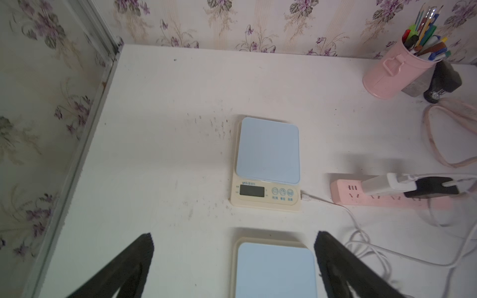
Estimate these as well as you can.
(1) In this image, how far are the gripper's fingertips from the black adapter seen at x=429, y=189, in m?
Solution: Around 0.385 m.
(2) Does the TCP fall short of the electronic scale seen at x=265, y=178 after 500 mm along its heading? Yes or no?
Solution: No.
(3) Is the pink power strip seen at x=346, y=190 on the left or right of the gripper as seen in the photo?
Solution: Right.
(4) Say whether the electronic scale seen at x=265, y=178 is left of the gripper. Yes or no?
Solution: No.
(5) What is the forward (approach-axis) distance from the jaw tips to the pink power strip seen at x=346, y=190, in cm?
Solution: Around 19.1 cm.
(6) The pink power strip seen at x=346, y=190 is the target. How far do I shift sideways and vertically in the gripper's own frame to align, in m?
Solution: 0.216 m right / 0.129 m down.
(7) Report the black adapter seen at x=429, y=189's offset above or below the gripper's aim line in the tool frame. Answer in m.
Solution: 0.103 m down.
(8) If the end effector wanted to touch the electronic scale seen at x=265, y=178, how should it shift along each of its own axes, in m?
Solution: 0.058 m right / 0.106 m down / 0.197 m forward.
